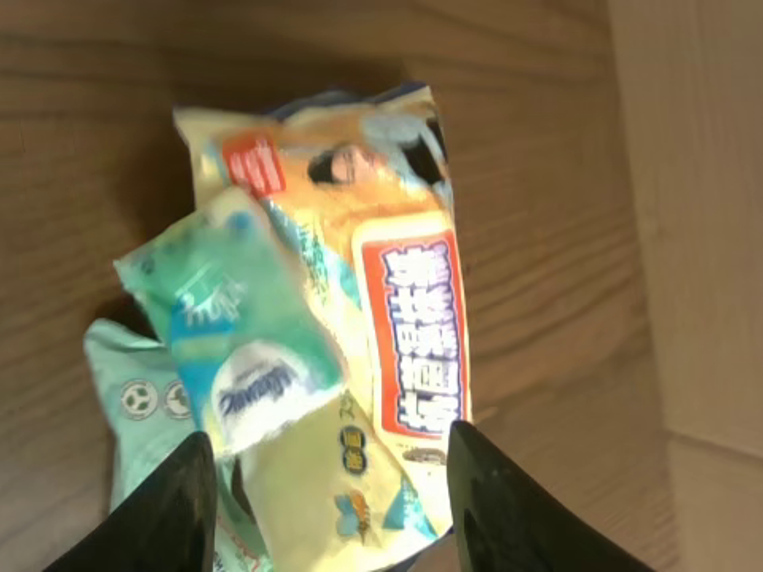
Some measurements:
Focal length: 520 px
The teal packet near (209, 277): left or right of the hand? Format: JSON
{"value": "left"}
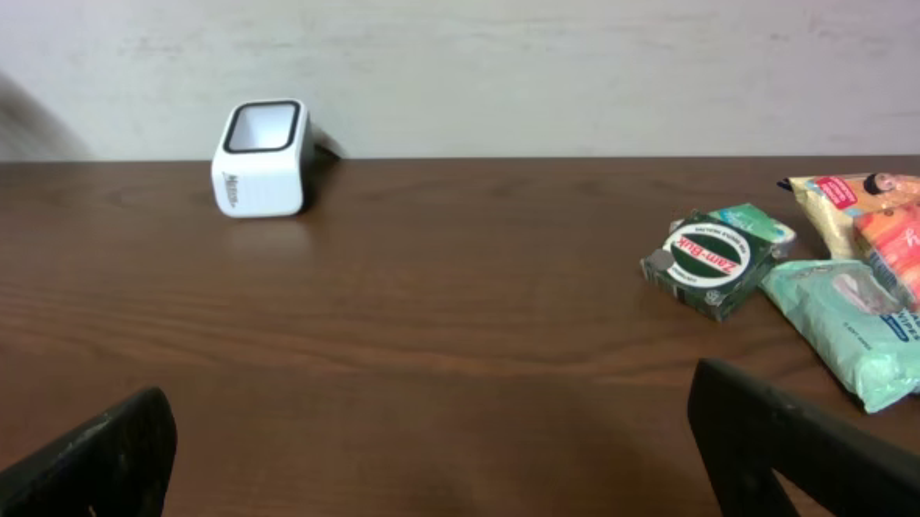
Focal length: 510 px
The teal packet near (859, 329): left or right of the hand? Format: JSON
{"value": "right"}
